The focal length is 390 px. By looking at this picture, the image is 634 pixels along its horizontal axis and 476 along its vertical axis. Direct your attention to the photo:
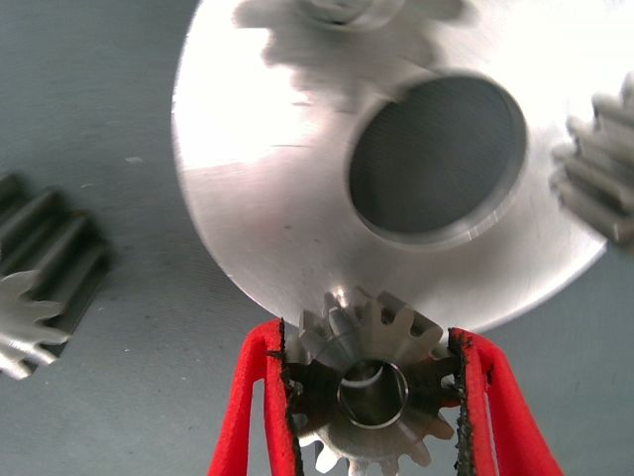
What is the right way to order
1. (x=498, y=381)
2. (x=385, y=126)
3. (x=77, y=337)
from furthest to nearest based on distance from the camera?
(x=77, y=337)
(x=385, y=126)
(x=498, y=381)

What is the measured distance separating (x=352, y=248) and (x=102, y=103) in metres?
0.08

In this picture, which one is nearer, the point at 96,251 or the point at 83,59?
the point at 83,59

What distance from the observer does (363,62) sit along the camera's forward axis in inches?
3.62

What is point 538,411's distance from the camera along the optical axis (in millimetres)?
193

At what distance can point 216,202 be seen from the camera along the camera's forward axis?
10.8 cm

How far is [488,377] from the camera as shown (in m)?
0.08

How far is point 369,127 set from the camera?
10.5 centimetres

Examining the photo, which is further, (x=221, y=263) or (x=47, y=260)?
(x=221, y=263)

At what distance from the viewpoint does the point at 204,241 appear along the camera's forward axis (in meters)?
0.11

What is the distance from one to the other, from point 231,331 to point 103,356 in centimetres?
5.0

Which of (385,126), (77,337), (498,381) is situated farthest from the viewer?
(77,337)

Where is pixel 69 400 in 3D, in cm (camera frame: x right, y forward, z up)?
(-10.3, 15.6, -6.4)

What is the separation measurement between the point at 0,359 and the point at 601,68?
175mm

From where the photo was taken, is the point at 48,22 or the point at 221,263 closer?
the point at 48,22

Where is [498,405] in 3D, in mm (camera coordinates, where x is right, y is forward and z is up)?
(35, 78, -33)

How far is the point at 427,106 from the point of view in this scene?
10.4cm

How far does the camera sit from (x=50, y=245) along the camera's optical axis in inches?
3.91

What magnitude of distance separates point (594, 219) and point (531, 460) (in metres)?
0.07

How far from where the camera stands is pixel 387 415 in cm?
8.7

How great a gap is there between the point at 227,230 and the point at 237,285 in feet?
0.07

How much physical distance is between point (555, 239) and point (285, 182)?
89mm

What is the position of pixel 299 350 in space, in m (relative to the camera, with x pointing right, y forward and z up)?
(-0.005, 0.088, -0.025)
